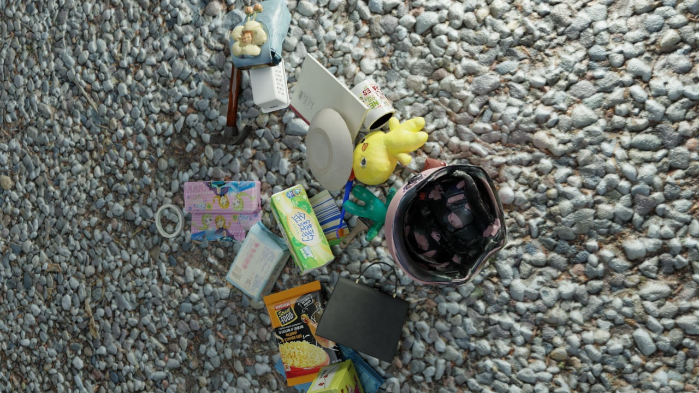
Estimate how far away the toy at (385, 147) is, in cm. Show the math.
Edges: (353, 174), (424, 122)
Physical size ≈ 19.0 cm
Size in pixels = sqrt((424 - 353)^2 + (174 - 122)^2) = 88 px
Focal length ≈ 500 px
Distance from the camera = focal length * physical size / size in pixels = 500 * 19.0 / 88 = 108.0 cm
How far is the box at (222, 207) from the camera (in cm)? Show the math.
Edges: (184, 208), (261, 208)
Physical size ≈ 20.0 cm
Size in pixels = 261 - 184 = 77 px
Distance from the camera = focal length * physical size / size in pixels = 500 * 20.0 / 77 = 129.9 cm
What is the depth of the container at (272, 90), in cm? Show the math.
Edges: (266, 67), (273, 111)
Physical size ≈ 11.0 cm
Size in pixels = sqrt((273 - 266)^2 + (111 - 67)^2) = 45 px
Distance from the camera = focal length * physical size / size in pixels = 500 * 11.0 / 45 = 122.2 cm
